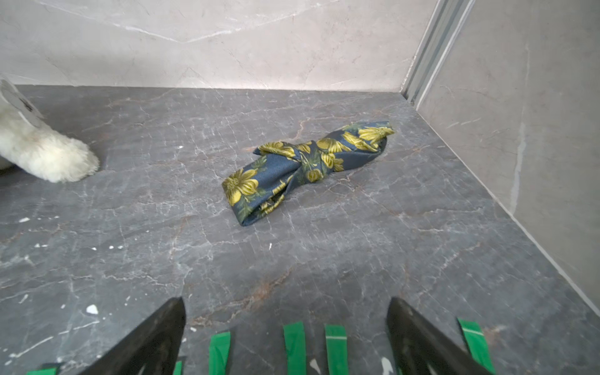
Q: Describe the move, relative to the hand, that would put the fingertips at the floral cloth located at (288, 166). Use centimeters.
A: Estimate: 0.2 cm left, 1.1 cm up and 13.8 cm forward.
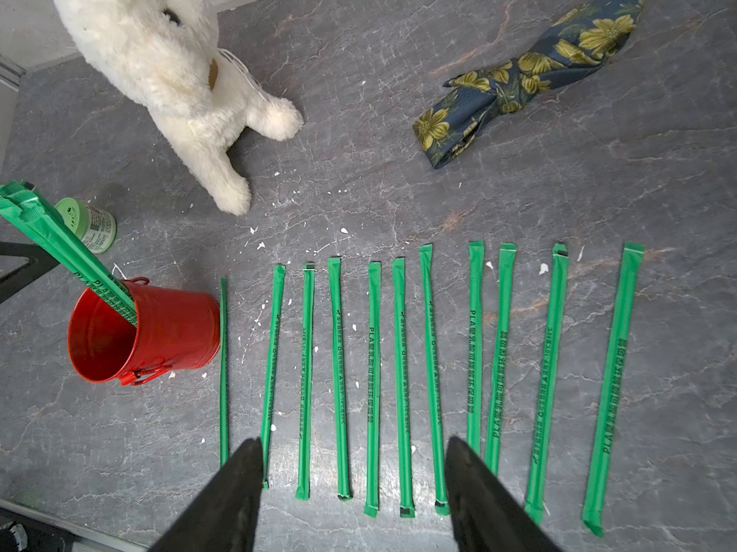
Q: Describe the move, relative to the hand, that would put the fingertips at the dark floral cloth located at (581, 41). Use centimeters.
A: Estimate: 19.5 cm right, 14.0 cm up and 27.0 cm forward.
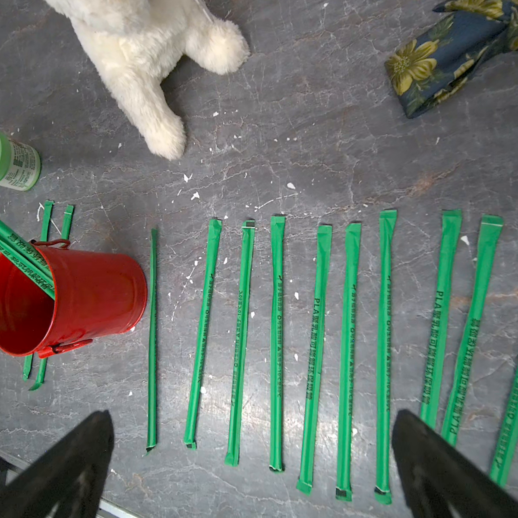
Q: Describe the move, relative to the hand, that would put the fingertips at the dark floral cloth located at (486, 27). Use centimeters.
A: Estimate: 17.5 cm right, 13.7 cm up and 21.4 cm forward.
